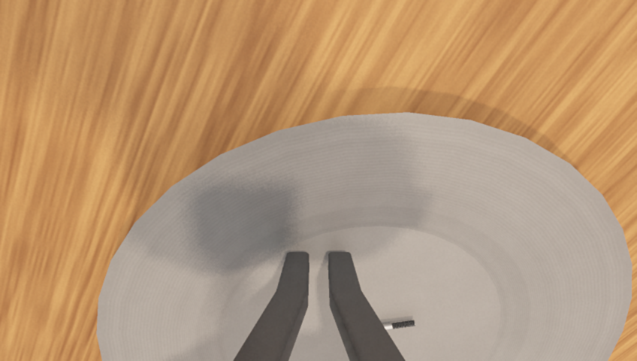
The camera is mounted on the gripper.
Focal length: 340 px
farther from viewpoint the bolt at (400, 325) vs point (121, 249) ... the bolt at (400, 325)
direct distance point (58, 79)–the bolt at (400, 325) ... 17 centimetres
more distant: point (159, 51) or point (215, 289) ... point (215, 289)
which farther point (58, 79) vs the plate at (410, 233) ... the plate at (410, 233)
camera range to point (13, 180) ... 13 centimetres
point (157, 241) camera depth ... 12 centimetres
point (172, 102) camera distance ... 12 centimetres
